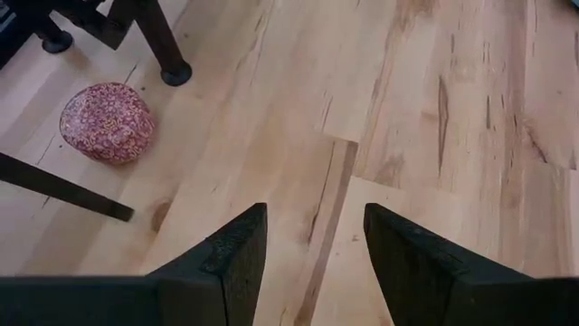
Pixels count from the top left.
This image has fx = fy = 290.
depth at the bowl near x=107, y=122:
218 millimetres
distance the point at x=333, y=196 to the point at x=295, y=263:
60 millimetres
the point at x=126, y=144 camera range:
222 millimetres
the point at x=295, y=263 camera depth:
216 millimetres
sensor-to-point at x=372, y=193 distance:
236 millimetres
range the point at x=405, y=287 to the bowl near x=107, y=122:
229 millimetres
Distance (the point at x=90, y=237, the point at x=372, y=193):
225 millimetres
